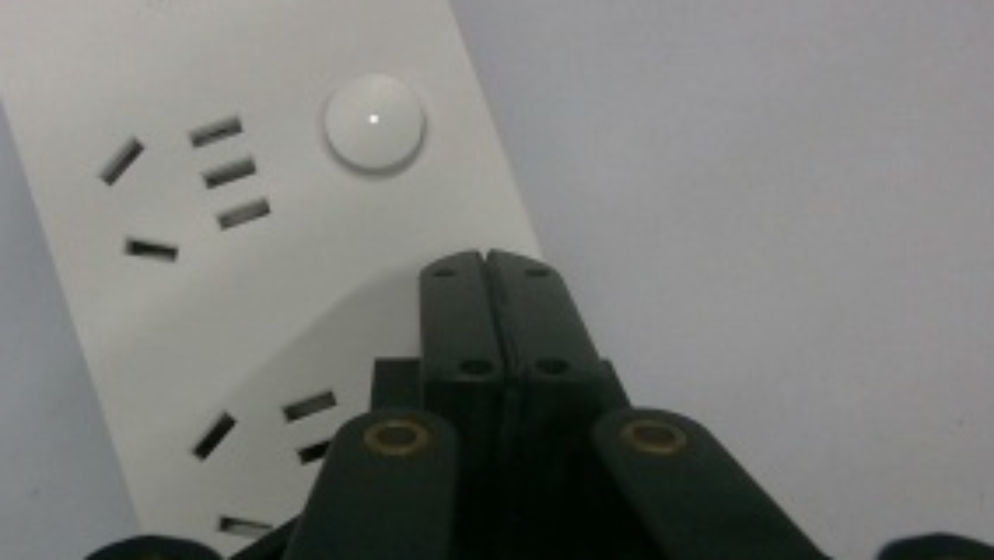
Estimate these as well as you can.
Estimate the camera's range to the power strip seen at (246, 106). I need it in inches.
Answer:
About 4.4 in.
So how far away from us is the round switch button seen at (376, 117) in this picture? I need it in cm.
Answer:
The depth is 11.1 cm.
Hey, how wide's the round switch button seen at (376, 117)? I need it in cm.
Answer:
1.4 cm or so.
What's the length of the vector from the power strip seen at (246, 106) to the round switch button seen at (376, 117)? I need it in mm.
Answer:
About 20 mm.
